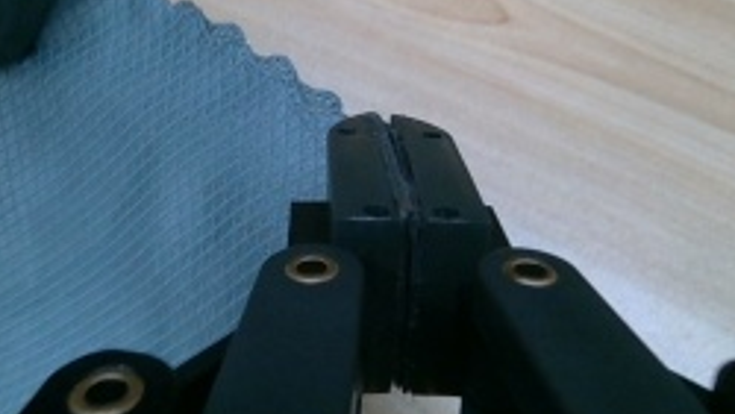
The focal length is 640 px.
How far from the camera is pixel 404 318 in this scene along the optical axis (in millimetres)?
81

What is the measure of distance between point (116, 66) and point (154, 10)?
0.014 meters

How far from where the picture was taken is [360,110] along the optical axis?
7.12 inches

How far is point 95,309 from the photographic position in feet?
0.432

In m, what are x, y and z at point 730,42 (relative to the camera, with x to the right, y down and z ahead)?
(0.107, -0.049, 0.190)

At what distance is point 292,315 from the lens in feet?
0.208

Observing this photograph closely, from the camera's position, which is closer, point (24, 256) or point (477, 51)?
point (24, 256)

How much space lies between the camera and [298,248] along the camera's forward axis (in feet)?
0.244

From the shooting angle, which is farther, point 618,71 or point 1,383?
point 618,71

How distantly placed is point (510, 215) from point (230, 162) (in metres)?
0.076

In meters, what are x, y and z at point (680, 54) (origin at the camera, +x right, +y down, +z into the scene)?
(0.091, -0.045, 0.188)

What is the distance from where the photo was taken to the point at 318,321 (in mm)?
63

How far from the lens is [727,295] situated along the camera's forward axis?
0.158 metres

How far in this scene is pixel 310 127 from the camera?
12.1 cm

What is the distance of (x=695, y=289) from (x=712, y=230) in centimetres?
1.7

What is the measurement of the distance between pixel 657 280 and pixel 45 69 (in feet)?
0.486

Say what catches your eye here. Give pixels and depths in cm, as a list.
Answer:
- cloth (89, 239): 13.4 cm

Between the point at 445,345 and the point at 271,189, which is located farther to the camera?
the point at 271,189
